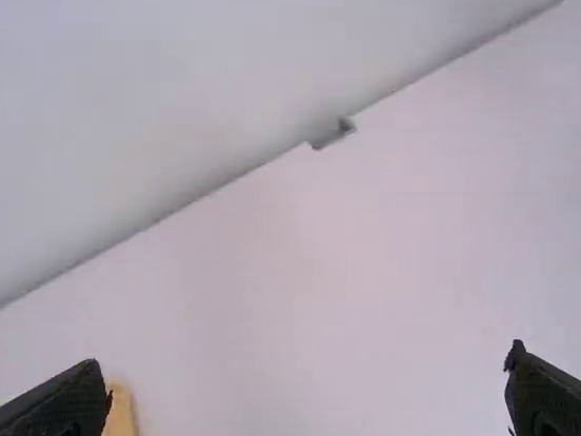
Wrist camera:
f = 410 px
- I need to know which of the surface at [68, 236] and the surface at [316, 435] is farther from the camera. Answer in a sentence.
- From the camera's viewpoint, the farther of the surface at [68, 236] and the surface at [316, 435] is the surface at [68, 236].
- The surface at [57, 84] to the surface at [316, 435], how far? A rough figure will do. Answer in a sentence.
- The distance separating the surface at [57, 84] and the surface at [316, 435] is roughly 16 in.
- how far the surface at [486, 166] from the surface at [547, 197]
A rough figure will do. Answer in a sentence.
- As the crow flies, the surface at [486, 166] to the surface at [547, 197] is 3 in.
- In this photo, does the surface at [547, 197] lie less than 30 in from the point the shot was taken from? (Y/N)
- Y.
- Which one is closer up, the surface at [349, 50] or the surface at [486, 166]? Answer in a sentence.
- When the surface at [349, 50] and the surface at [486, 166] are compared by distance to the camera, the closer is the surface at [486, 166].
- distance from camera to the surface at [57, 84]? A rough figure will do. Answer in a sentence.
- The z-distance from the camera to the surface at [57, 84] is 17 in.
